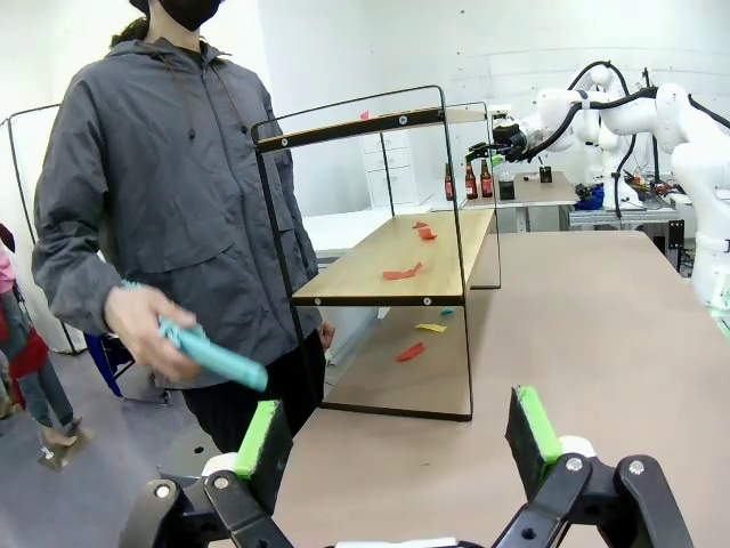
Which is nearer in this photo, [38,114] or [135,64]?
[135,64]

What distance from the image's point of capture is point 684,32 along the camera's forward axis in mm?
2284

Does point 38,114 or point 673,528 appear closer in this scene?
point 673,528

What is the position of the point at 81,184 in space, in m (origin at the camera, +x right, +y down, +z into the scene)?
(-0.375, -0.126, 0.439)

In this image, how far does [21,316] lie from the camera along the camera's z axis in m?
1.628

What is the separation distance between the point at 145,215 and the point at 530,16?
3.451 meters

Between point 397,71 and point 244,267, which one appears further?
point 397,71

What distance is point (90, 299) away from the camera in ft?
1.355

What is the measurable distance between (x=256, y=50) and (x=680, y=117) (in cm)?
203.1

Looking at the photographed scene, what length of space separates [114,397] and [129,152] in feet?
7.982

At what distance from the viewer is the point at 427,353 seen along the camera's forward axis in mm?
618

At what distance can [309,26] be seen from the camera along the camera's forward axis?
2.376m

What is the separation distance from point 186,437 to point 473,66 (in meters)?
3.293

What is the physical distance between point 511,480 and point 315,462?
8.34 inches

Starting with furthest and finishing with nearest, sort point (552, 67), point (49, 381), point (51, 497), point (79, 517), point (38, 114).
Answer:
point (552, 67)
point (38, 114)
point (49, 381)
point (51, 497)
point (79, 517)

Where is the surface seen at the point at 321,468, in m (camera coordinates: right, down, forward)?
(-0.052, 0.204, 0.419)

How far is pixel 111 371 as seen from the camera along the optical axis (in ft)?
6.845

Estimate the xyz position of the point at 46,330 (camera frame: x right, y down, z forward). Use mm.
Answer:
(-2731, 418, 2731)

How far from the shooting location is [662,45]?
242.5 centimetres

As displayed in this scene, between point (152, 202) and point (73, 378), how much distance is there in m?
3.033

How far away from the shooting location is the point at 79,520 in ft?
4.210

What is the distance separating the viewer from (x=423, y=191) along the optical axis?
292.6 cm

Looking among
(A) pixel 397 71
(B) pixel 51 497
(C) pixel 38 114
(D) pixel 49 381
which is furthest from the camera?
(A) pixel 397 71
